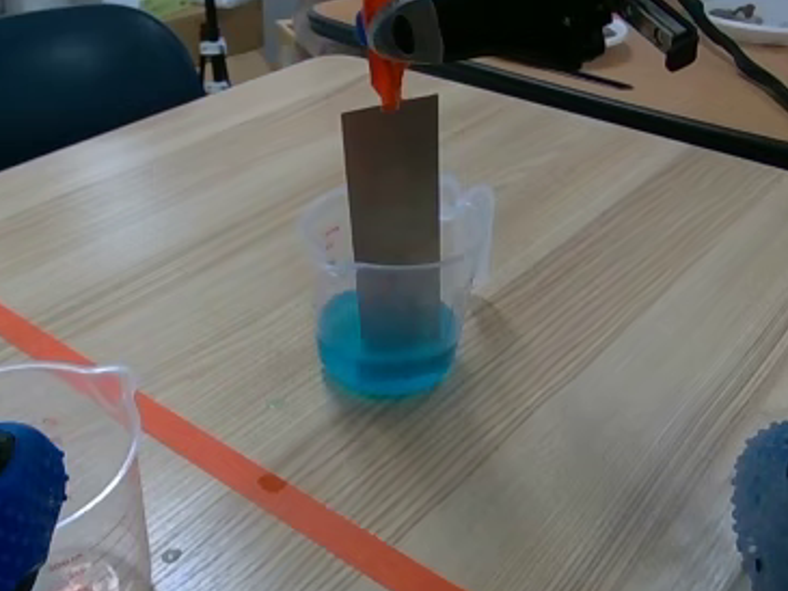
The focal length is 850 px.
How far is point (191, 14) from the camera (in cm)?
220.3
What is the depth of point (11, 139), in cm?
73.2
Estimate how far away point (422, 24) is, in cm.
31.5
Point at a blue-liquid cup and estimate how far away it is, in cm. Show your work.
Position in the image: (391, 348)
Edge pixels: (315, 298), (484, 278)
Size in the image = sqrt((484 - 315)^2 + (298 - 278)^2) = 170 px
True size ≈ 9.1 cm
Depth = focal length * true size / size in the image = 850 * 9.1 / 170 = 45.5 cm
